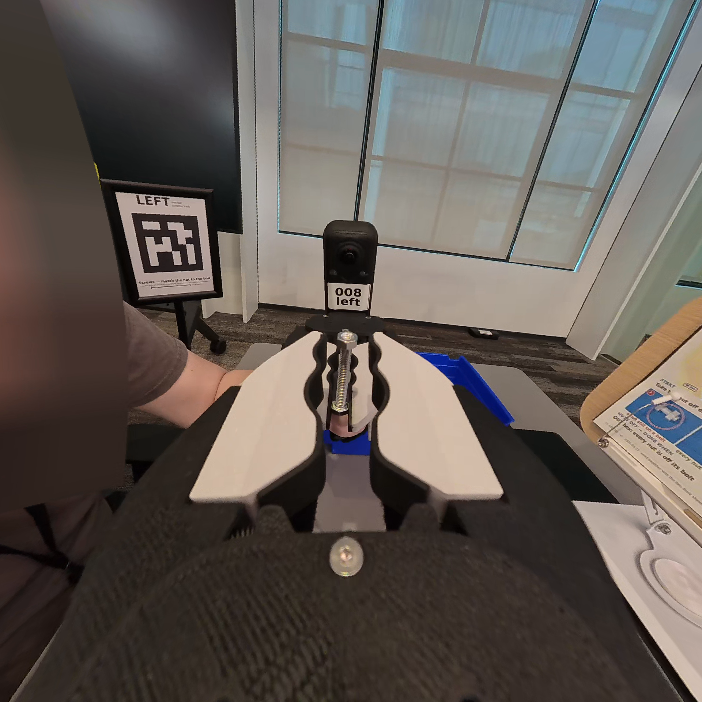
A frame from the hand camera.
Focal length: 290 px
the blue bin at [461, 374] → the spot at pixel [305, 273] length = 2.51m
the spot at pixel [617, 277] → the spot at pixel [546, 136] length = 1.42m
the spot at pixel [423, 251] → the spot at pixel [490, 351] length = 1.14m
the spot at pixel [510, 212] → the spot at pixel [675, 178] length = 1.16m
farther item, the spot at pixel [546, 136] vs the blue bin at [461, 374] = the spot at pixel [546, 136]
